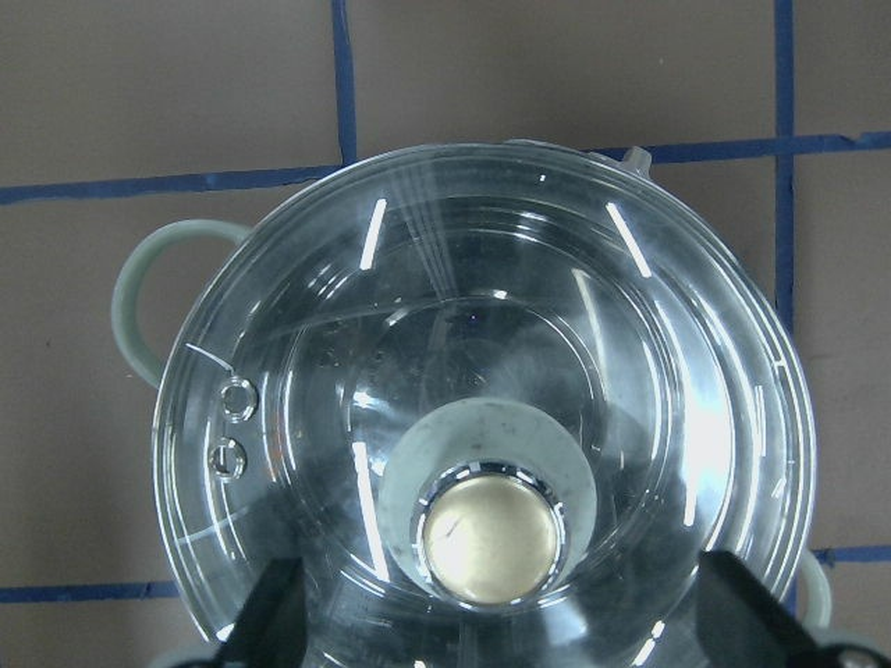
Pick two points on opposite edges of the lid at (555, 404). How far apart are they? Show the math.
Physical size ≈ 23.5 cm
Edge pixels: (158, 404), (808, 404)
Apparent size = 808 - 158 = 650 px
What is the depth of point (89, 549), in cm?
38.6
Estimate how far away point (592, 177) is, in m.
0.231
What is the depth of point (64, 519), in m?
0.385
